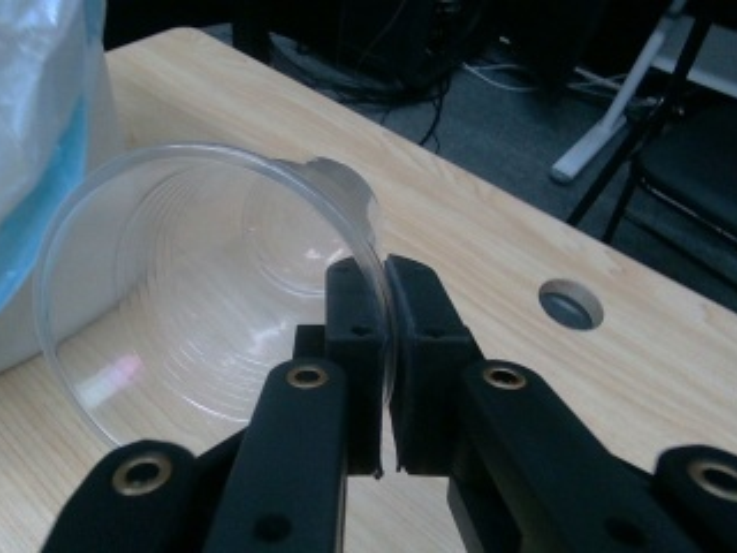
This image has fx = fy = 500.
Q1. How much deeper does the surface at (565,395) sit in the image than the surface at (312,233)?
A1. About 17.7 cm

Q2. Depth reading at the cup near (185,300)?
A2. About 16.3 cm

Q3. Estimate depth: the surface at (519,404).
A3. About 6.8 cm

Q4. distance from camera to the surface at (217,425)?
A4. About 15.8 cm

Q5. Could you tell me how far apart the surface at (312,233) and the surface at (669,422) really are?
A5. About 30.0 cm

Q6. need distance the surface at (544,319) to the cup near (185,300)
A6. About 29.7 cm

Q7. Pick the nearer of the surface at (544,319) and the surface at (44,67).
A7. The surface at (44,67)

